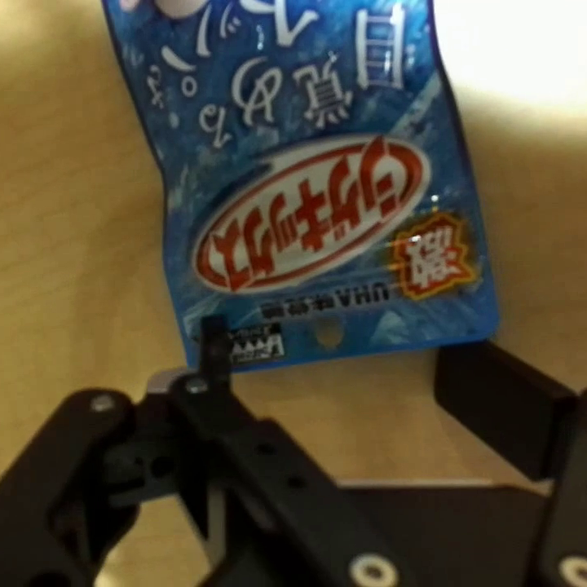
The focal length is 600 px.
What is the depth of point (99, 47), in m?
0.169
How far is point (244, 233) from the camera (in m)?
0.159
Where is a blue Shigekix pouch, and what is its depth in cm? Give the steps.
Pixel: (325, 243)
Opposite edges: (166, 198), (460, 131)
Apparent span = sqrt((460 - 166)^2 + (198 - 131)^2) = 302 px
Actual span: about 7.8 cm
Distance from the camera = focal length * actual span / apparent span = 600 * 7.8 / 302 = 15.5 cm
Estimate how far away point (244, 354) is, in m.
0.169
